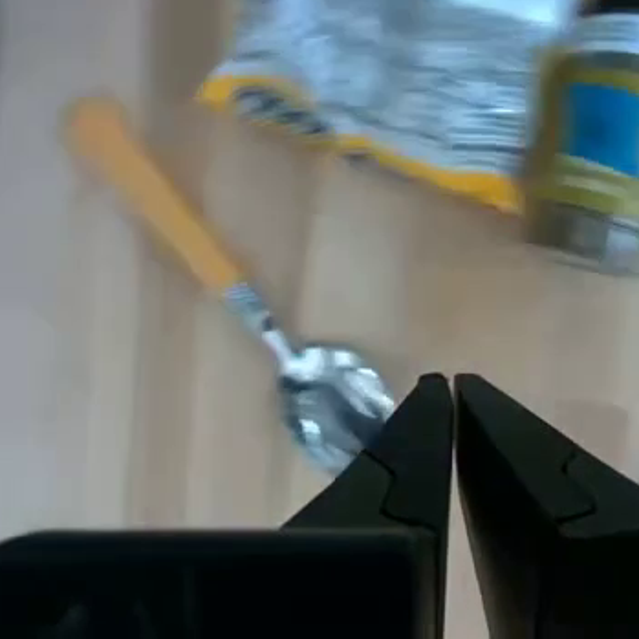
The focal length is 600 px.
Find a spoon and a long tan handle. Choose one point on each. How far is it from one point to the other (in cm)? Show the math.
Spoon: pixel (332, 390), depth ≈ 23.1 cm
Long tan handle: pixel (105, 143), depth ≈ 23.4 cm
Gap across the image ≈ 13.3 cm
Depth gap = 23.4 − 23.1 = 0.3 cm
Straight-line distance = √(gap across the image² + depth gap²) = √(13.3² + 0.3²) = 13.3 cm
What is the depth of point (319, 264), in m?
0.238
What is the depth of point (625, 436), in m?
0.238
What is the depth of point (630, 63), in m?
0.187
